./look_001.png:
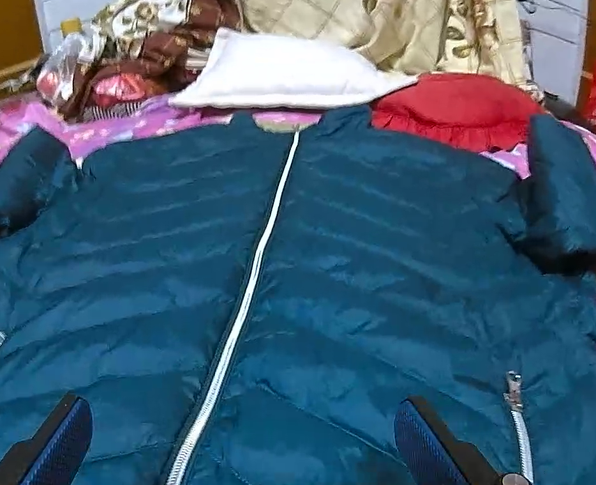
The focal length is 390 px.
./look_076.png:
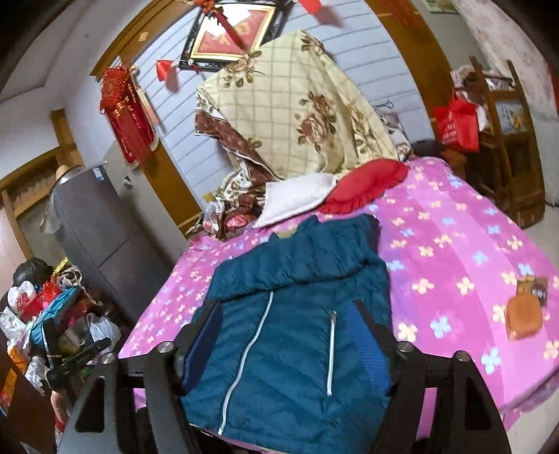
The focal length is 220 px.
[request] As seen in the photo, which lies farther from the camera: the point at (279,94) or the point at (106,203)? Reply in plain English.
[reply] That's the point at (106,203).
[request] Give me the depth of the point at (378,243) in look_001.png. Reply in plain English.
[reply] 316 millimetres from the camera.
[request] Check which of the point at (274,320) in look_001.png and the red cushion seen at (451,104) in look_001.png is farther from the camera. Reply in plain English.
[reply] The red cushion seen at (451,104) in look_001.png lies farther out.
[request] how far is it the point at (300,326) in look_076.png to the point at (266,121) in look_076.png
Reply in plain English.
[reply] The distance is about 1100 millimetres.
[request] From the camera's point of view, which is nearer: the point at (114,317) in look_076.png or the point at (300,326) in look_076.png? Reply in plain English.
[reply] The point at (300,326) in look_076.png is in front.
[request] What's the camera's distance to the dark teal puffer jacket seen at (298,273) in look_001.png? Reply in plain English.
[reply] It's roughly 278 millimetres from the lens.
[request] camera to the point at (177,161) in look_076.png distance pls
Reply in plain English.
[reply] It's about 1411 millimetres away.
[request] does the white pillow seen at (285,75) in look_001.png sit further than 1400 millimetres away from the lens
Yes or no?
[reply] No.
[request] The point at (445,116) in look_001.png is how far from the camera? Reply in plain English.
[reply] The depth is 584 millimetres.
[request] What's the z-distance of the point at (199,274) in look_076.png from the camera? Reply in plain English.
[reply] About 946 millimetres.
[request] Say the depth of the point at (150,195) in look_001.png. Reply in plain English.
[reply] About 368 millimetres from the camera.
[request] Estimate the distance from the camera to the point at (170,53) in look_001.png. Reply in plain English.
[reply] 823 millimetres from the camera.
